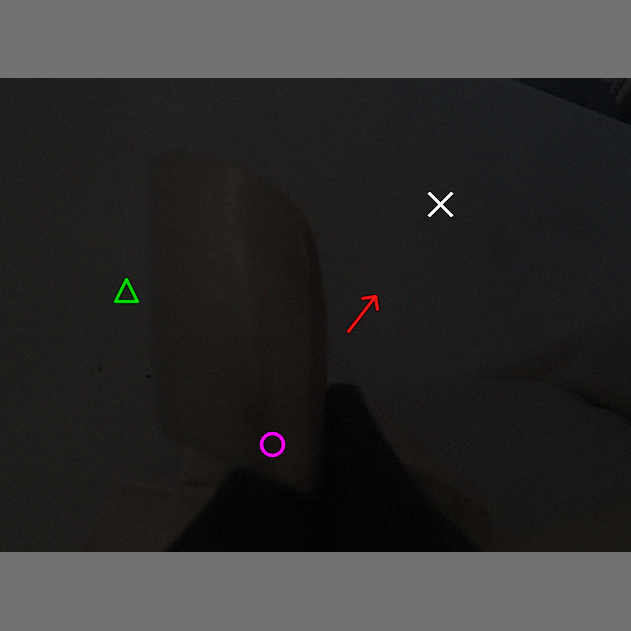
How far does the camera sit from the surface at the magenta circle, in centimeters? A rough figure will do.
10 centimeters

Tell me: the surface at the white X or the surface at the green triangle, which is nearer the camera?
the surface at the green triangle

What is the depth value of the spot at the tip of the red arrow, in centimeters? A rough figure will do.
45 centimeters

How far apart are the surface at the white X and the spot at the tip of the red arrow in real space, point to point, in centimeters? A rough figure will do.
10 centimeters

